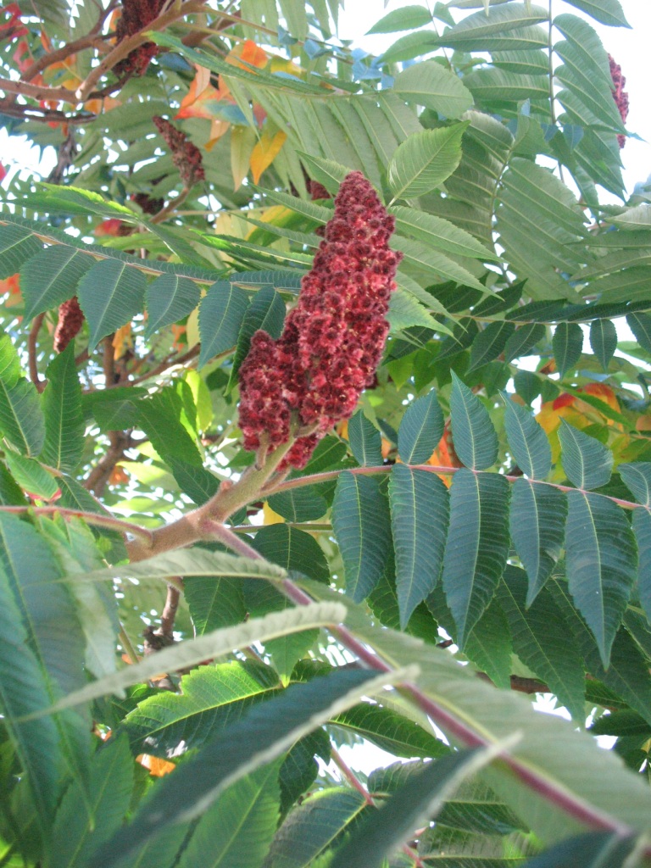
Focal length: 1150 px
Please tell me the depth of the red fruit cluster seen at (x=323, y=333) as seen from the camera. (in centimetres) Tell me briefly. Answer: The z-distance from the camera to the red fruit cluster seen at (x=323, y=333) is 61.8 centimetres.
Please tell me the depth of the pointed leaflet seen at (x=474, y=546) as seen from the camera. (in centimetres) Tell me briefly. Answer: The z-distance from the camera to the pointed leaflet seen at (x=474, y=546) is 60.5 centimetres.
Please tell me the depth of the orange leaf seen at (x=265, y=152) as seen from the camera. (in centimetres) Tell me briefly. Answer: The z-distance from the camera to the orange leaf seen at (x=265, y=152) is 94.7 centimetres.
